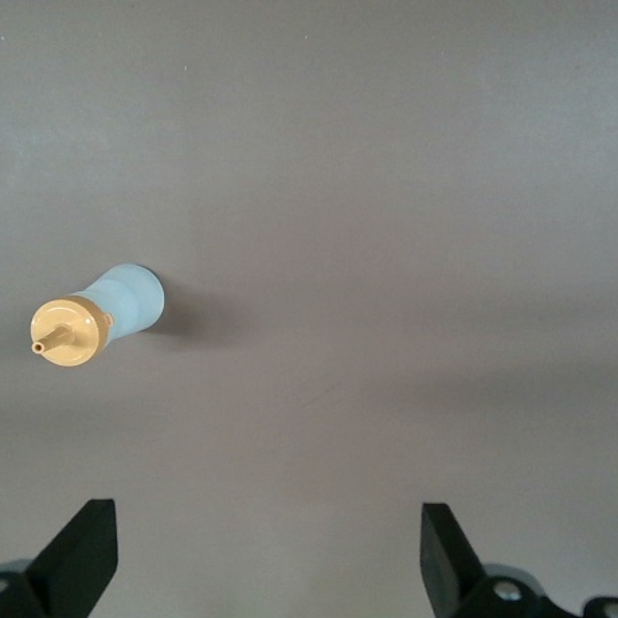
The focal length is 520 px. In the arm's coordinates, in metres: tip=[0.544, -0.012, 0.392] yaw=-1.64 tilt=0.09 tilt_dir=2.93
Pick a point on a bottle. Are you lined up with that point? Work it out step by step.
Bottle: pixel (75, 325)
Where the gripper would land: (297, 306)
Error right in the image ≈ -0.161 m
Error up in the image ≈ 0.015 m (measured in the arm's xy plane; from this camera angle, the point appears below the landing spot)
Image right, in the arm's axes = (cos(yaw), sin(yaw)) = (cos(-1.64), sin(-1.64)) = (-0.069, -0.998)
Image up, in the arm's axes = (-sin(yaw), cos(yaw)) = (0.998, -0.069)
Move = error right × image right + error up × image up = -0.161 × (-0.069, -0.998) + 0.015 × (0.998, -0.069) = (0.026, 0.160) m
Goal = tip + move = (0.544, -0.012) + (0.026, 0.160) = (0.570, 0.148) m
Distance to move = √(0.026² + 0.160²) = 0.162 m
Lined up (within 0.02 m)? 0.162 ≥ 0.02, so no
